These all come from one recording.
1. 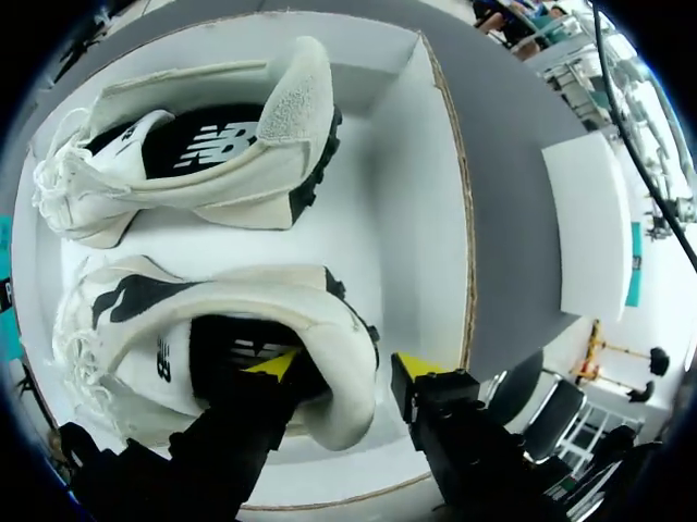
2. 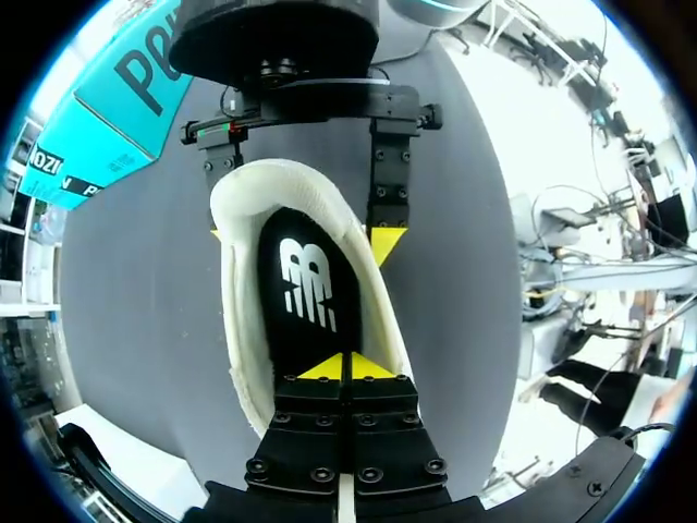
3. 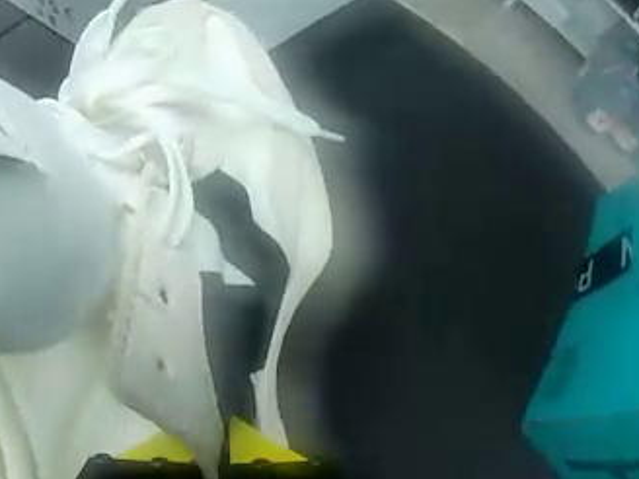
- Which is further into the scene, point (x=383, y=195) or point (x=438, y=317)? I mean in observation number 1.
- Point (x=383, y=195).
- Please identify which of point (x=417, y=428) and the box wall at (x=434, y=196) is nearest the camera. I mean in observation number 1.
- Point (x=417, y=428).
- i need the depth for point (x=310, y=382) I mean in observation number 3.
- 9.7 inches.
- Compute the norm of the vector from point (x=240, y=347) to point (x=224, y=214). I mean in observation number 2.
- 2.3 inches.
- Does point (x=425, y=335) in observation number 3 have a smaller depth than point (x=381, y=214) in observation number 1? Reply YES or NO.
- NO.
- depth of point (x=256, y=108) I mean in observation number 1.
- 4.4 inches.
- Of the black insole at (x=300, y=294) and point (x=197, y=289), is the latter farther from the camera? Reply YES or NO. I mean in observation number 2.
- YES.
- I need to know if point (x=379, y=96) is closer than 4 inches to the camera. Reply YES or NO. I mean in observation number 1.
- NO.
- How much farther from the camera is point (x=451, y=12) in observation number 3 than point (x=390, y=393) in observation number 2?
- 69.5 inches.
